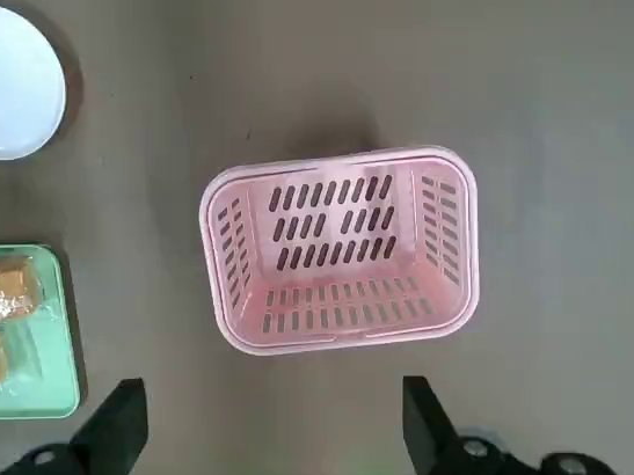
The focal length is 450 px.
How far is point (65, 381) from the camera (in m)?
0.659
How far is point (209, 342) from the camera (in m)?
0.643
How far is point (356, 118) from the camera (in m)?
0.571
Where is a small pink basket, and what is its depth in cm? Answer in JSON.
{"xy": [349, 250], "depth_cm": 61.2}
